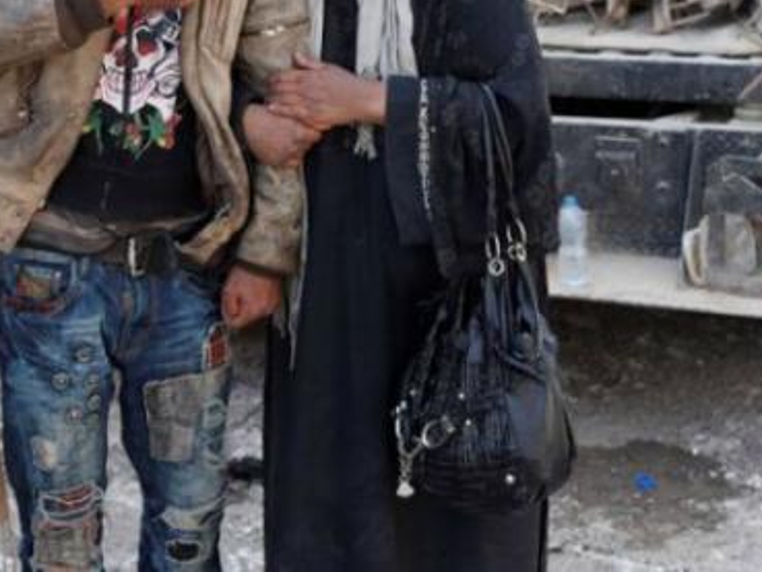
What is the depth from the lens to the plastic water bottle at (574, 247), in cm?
446.9
